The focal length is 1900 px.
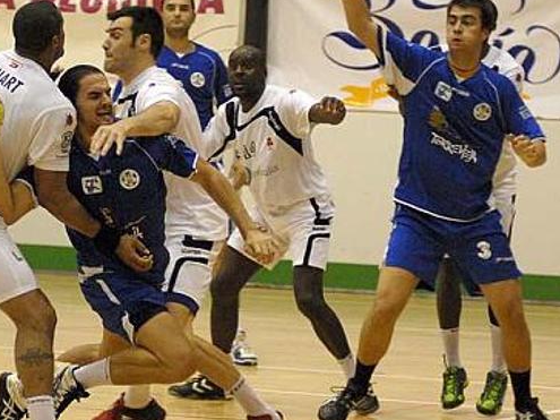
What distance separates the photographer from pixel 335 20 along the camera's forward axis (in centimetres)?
1775

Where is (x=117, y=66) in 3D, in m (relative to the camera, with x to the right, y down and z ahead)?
(-0.78, -0.69, 9.05)

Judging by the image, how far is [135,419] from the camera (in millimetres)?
9313

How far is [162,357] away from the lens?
8.26 meters

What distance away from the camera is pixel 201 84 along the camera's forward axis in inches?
474

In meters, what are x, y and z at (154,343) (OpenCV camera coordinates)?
(-0.55, 0.58, 8.29)

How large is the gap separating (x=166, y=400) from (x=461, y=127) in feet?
7.63

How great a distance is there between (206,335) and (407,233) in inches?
159

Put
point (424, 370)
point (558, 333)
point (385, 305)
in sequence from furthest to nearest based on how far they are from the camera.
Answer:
point (558, 333) → point (424, 370) → point (385, 305)

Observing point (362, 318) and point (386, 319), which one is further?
point (362, 318)

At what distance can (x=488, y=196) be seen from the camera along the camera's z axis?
998cm

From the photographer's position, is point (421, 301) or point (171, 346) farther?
point (421, 301)

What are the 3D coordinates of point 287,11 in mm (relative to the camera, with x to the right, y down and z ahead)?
(75, -1872, 17921)

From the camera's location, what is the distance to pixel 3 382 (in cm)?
867

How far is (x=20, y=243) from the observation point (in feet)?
60.8

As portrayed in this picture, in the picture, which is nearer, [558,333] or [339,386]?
[339,386]

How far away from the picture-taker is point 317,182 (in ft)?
36.5

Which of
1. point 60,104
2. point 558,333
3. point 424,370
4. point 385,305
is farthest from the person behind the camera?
point 558,333

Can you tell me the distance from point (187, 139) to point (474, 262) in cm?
167

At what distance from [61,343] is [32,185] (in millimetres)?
5013

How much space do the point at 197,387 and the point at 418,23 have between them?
24.4 ft

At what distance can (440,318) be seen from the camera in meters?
11.1

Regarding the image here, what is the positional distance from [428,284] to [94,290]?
2302mm
